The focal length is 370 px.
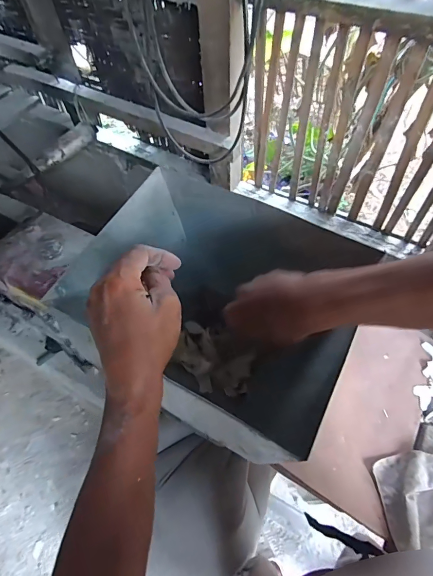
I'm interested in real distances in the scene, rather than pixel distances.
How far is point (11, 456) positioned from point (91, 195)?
1207 millimetres

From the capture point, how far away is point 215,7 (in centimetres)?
82.8

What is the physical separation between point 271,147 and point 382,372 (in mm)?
853

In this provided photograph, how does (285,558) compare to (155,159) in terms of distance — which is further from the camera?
(155,159)

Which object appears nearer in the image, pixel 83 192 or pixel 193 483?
pixel 193 483

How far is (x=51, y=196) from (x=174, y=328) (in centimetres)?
178.1

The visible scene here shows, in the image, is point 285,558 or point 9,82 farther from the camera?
point 9,82

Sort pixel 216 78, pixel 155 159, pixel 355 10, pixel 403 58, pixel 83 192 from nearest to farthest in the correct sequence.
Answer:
pixel 355 10, pixel 403 58, pixel 216 78, pixel 155 159, pixel 83 192

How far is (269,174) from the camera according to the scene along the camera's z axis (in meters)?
1.265

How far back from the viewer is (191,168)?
1.375m

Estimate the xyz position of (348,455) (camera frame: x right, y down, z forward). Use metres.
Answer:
(0.177, 0.226, 0.491)

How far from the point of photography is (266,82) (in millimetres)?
1010

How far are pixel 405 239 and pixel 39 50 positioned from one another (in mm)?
1313

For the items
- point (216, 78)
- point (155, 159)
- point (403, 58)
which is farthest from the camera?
point (155, 159)

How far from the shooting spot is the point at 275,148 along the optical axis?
3.840 ft

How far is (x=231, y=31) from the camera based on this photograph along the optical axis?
0.853 meters

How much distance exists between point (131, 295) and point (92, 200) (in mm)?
1741

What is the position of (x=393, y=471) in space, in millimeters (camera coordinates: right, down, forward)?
(240, 249, 495)

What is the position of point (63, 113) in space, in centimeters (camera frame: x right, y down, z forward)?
(-63.9, -73.0, 152.5)

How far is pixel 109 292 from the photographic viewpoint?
11.27 inches

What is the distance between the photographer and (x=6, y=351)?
1517 millimetres

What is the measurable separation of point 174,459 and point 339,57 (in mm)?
990

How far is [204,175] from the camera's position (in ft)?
4.468
